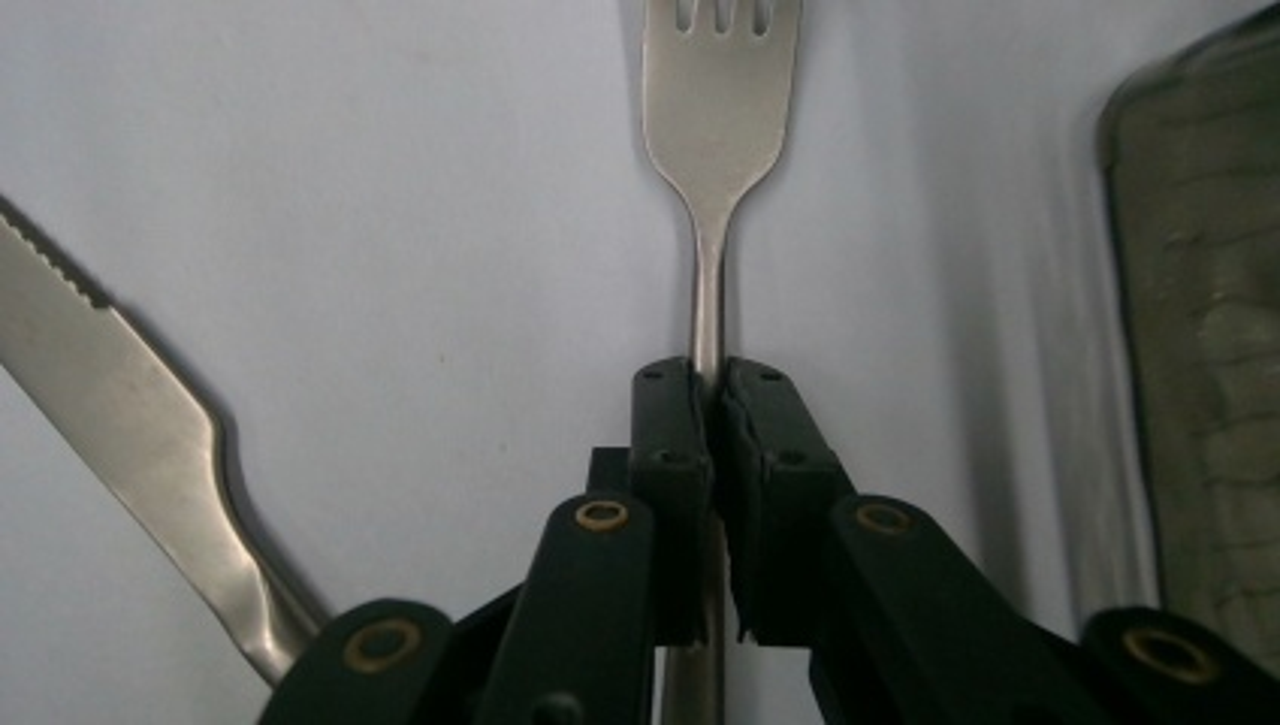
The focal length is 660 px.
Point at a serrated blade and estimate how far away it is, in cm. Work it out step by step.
Position in the image: (104, 385)
Edges: (101, 479), (196, 400)
Span in pixels = √((196 - 101)² + (479 - 400)²) = 124 px
Actual span ≈ 2.0 cm
Depth = focal length × actual span / span in pixels = 660 × 2.0 / 124 = 10.6 cm
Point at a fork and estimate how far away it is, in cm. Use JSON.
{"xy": [716, 64], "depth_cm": 10.4}
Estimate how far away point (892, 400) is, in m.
0.108
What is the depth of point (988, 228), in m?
0.106
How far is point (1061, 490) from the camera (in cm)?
11.0
